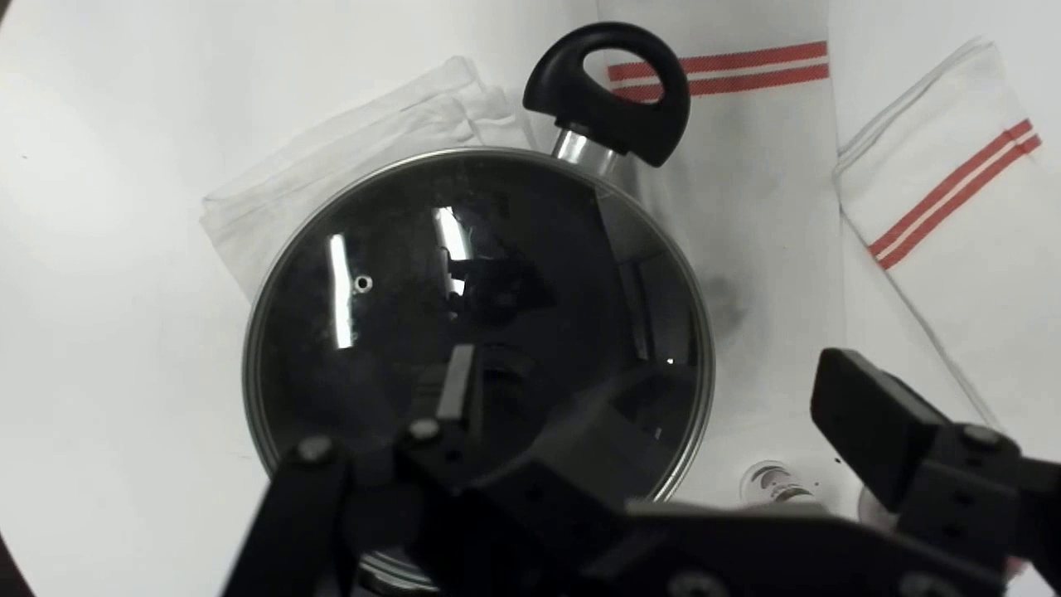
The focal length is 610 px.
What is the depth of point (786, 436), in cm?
46.4
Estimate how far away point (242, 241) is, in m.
0.392
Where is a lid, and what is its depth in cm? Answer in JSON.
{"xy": [481, 247], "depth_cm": 29.6}
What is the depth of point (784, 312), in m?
0.445
